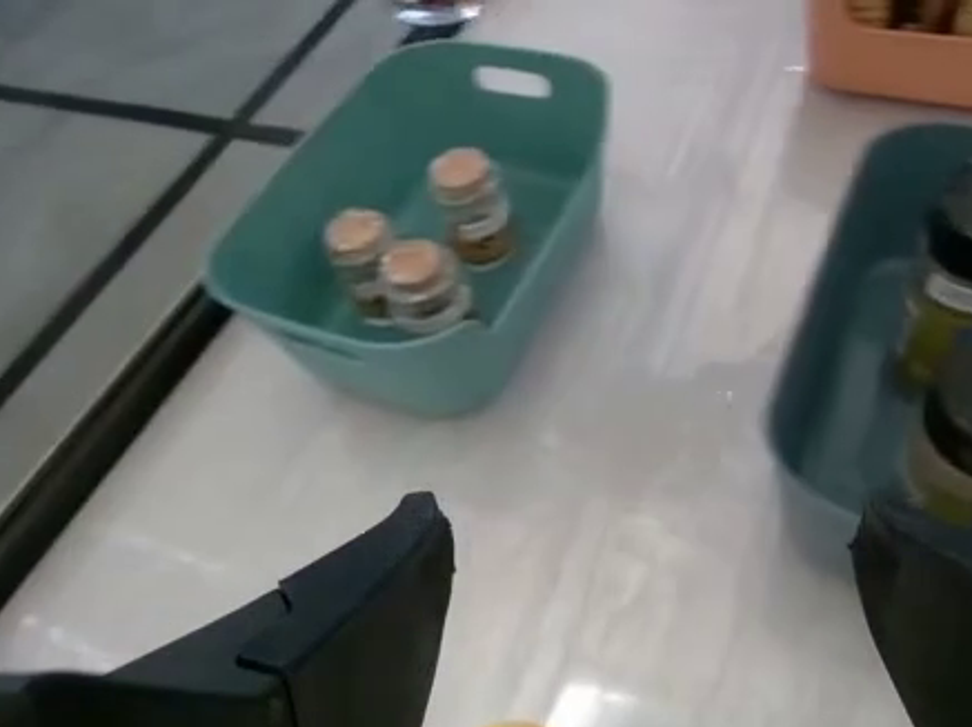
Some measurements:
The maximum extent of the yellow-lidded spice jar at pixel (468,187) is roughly 2.5 in.
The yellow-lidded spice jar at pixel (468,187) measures 1.4 in across.
